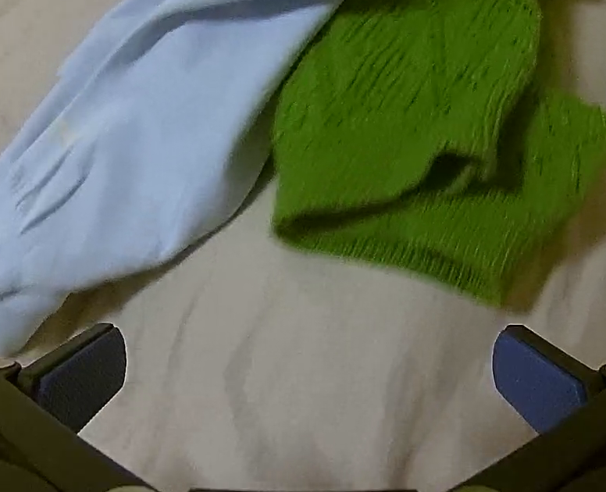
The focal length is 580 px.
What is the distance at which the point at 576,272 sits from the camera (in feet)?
1.047

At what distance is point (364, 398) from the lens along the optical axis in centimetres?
31.4

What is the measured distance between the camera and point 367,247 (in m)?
0.324

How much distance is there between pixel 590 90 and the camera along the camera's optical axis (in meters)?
0.343

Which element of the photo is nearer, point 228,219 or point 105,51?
point 228,219

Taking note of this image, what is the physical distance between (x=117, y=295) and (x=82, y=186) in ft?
0.267

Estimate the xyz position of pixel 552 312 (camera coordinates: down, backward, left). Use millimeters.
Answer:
(40, -314, -143)

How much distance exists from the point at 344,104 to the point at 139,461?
0.887 ft

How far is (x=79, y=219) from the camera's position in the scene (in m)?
0.375

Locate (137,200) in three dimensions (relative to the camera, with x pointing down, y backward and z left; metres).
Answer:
(-0.029, -0.375, 0.109)

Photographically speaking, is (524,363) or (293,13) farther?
(293,13)

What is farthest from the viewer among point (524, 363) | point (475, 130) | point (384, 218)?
point (384, 218)

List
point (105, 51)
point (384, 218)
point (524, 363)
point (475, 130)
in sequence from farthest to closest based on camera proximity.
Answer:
point (105, 51) > point (384, 218) > point (475, 130) > point (524, 363)

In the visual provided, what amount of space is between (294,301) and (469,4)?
0.200 metres

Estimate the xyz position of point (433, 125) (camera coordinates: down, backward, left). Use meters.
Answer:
(-0.061, -0.290, -0.067)

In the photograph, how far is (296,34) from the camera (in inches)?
12.79

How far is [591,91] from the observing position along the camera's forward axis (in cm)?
34.3

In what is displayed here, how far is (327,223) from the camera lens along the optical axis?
12.90 inches

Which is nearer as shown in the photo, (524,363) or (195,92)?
(524,363)

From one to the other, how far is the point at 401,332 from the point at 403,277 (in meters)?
0.030

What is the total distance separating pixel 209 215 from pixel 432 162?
14.8cm

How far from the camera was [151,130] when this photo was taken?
14.78 inches

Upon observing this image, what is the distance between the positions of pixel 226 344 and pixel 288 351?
43 mm
